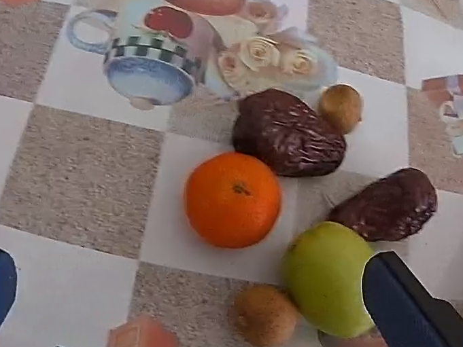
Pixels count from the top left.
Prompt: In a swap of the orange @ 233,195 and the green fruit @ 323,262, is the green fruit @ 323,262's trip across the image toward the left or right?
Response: left

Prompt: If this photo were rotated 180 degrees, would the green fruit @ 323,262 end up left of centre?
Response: yes

